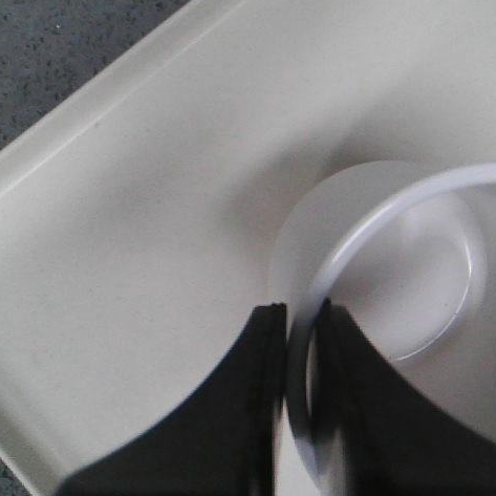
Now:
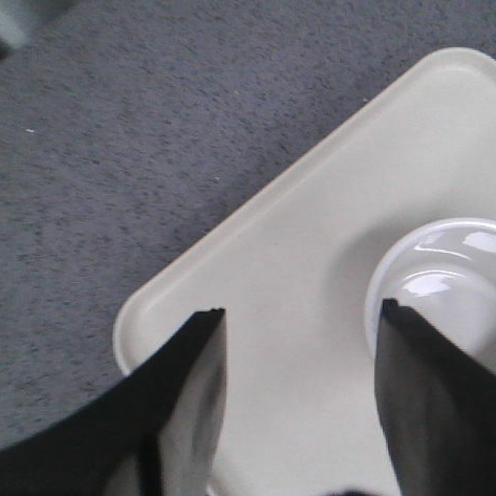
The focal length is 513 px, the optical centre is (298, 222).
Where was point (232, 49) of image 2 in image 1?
out of view
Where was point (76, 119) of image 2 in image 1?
out of view
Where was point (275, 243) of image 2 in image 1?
[157, 138]
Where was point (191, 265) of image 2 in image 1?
[17, 171]
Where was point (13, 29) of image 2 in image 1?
out of view
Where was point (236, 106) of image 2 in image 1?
out of view
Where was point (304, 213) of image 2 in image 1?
[203, 90]
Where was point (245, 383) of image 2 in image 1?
[114, 349]
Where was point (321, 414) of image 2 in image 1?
hidden
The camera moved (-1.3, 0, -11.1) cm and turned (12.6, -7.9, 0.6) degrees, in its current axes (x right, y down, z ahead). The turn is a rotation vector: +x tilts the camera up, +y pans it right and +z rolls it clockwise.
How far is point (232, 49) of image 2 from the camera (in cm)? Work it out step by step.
Same point in image 1: out of view, so can't triangulate
Depth by eye: about 36.7 cm
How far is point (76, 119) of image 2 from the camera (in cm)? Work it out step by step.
Same point in image 1: out of view, so can't triangulate
Depth by eye: about 36.5 cm
